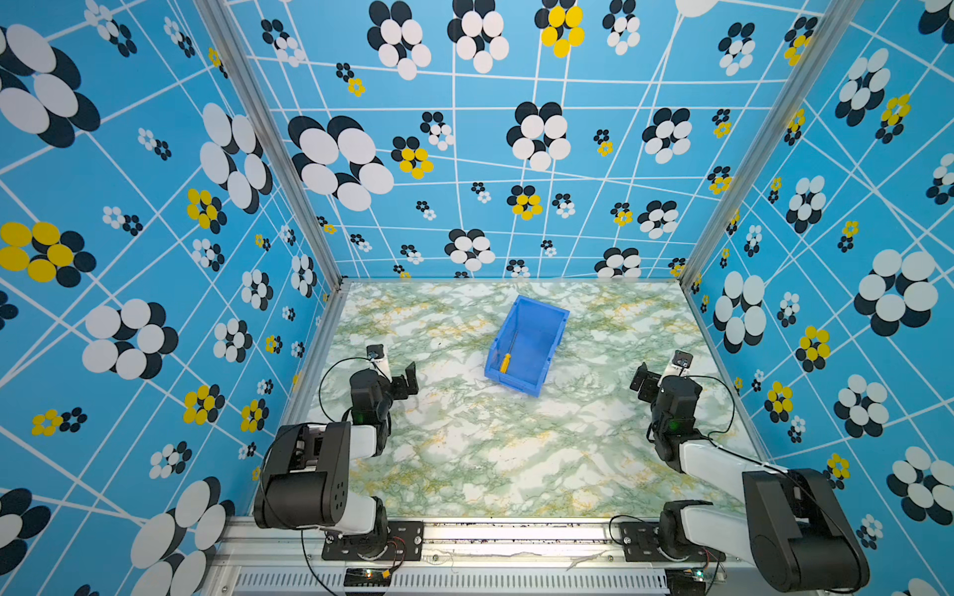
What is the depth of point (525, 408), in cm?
94.0
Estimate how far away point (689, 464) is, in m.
0.621
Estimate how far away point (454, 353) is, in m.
1.047
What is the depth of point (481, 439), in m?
0.890
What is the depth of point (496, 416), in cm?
92.8
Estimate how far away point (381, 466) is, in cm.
85.2
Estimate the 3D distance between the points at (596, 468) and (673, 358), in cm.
30.5
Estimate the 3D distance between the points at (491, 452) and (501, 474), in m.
0.055
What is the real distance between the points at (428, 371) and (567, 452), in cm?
41.9
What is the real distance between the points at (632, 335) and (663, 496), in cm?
44.2
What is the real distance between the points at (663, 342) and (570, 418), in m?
0.380
